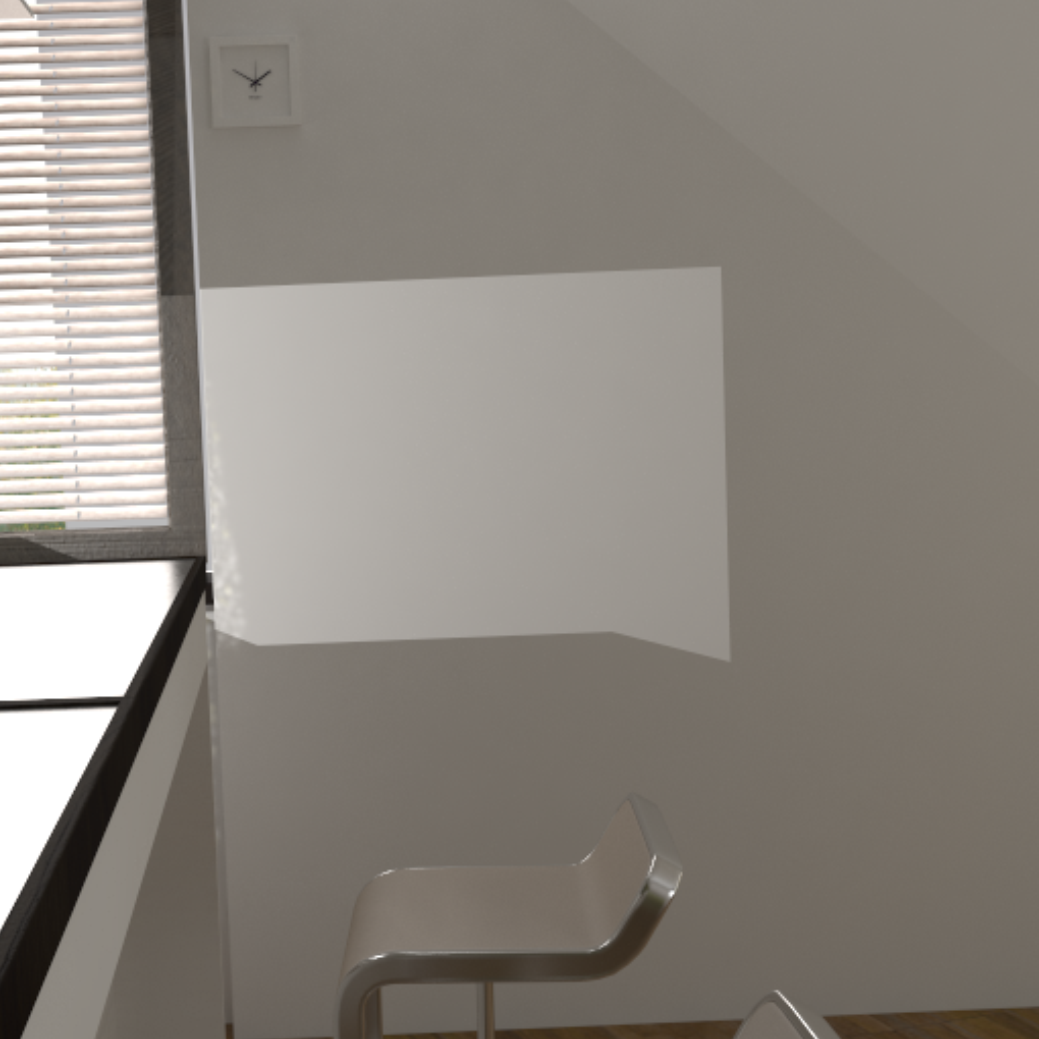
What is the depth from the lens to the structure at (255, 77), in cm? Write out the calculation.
Edges: (210, 83), (300, 83)
True size across the line of sight ≈ 18.4 cm
Size in the image = 300 − 210 = 90 px
Focal length ≈ 1810 px
Distance = focal length × true size / size in the image = 1810 × 18.4 / 90 = 370.0 cm
